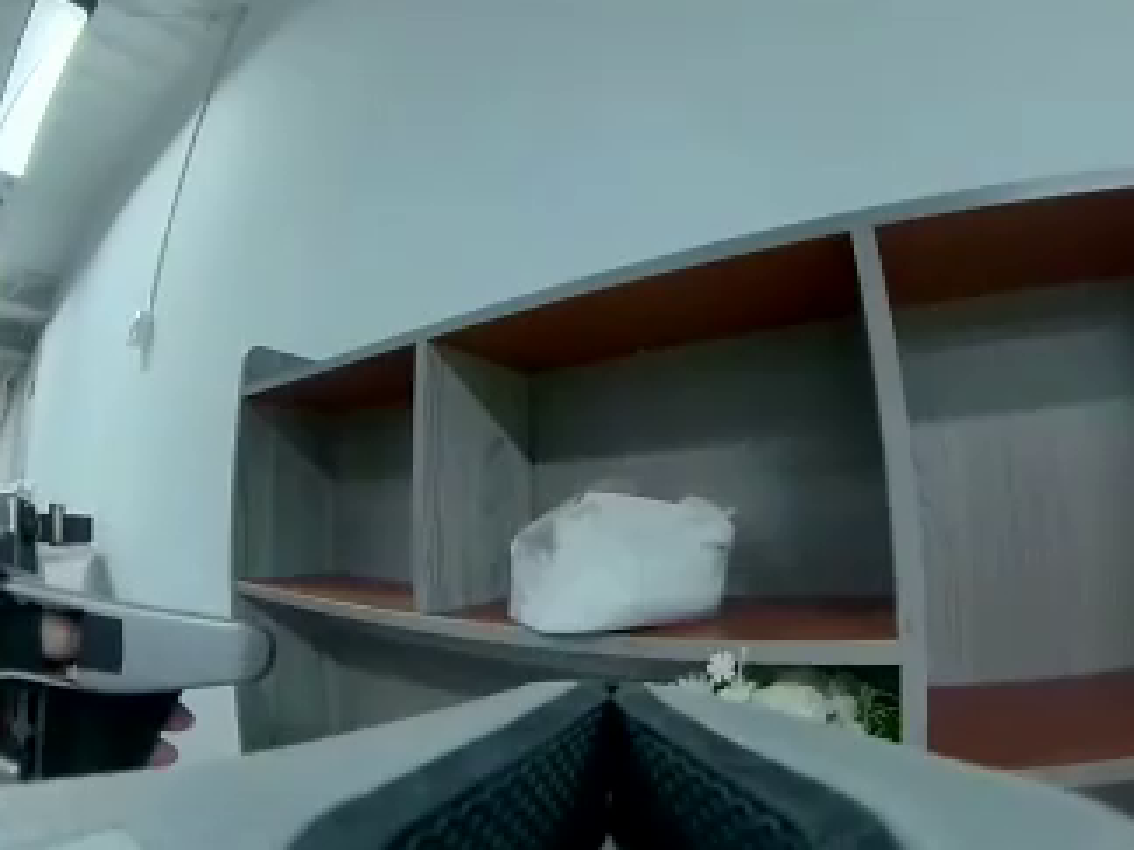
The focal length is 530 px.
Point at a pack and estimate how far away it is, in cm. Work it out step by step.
Position in the image: (617, 561)
Endpoints: (512, 563), (726, 563)
Apparent size = 726 - 512 = 214 px
Physical size ~ 12.8 cm
Depth = focal length * physical size / apparent size = 530 * 12.8 / 214 = 31.7 cm
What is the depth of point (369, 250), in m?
0.631
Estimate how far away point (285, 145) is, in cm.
81.6
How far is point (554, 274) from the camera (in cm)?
49.2
